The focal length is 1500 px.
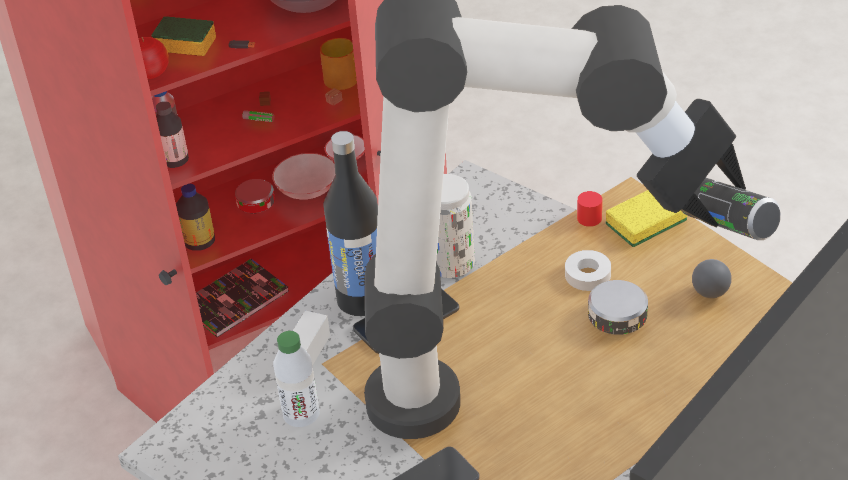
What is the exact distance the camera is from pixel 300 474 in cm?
198.6

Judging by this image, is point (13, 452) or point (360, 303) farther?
point (13, 452)

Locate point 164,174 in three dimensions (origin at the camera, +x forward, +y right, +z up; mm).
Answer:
(2494, -431, 109)

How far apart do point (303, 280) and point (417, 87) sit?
1.87 m

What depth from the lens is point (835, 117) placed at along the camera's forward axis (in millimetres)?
3823

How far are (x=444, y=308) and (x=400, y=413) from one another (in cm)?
23.3

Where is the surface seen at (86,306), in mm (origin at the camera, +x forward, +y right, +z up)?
(3267, -734, -145)

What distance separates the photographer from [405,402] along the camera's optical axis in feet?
6.58

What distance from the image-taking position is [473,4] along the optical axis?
4316 mm

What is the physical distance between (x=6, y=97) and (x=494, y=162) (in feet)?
4.52

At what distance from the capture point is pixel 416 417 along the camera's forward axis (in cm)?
200.1

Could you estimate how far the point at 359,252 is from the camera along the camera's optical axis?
2119mm

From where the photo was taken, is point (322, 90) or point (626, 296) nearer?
point (626, 296)

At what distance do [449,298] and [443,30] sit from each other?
26.01 inches

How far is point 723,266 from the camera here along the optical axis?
2156 mm

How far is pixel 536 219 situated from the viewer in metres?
2.34

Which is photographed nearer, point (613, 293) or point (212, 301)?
point (613, 293)
